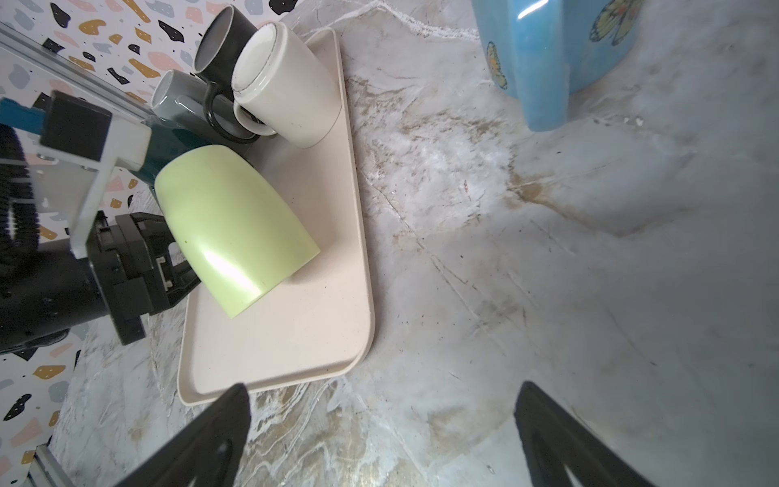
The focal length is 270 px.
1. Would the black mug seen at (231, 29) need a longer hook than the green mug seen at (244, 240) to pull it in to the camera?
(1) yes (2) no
1
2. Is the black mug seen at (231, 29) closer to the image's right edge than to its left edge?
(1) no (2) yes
1
